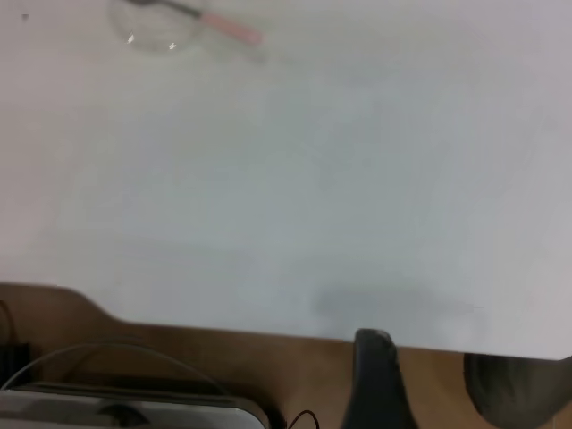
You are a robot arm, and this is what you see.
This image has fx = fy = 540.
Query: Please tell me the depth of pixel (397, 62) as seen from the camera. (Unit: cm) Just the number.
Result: 49.4
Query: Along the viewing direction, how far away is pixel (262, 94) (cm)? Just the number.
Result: 49.0
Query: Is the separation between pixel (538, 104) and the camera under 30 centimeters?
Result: No
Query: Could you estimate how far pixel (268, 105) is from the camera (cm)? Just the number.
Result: 48.9
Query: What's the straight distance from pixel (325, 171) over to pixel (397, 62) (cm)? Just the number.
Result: 11.9
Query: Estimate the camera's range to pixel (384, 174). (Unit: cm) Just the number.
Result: 48.3
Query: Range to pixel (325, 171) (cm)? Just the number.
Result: 48.3
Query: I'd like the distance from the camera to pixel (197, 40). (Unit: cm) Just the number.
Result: 49.5
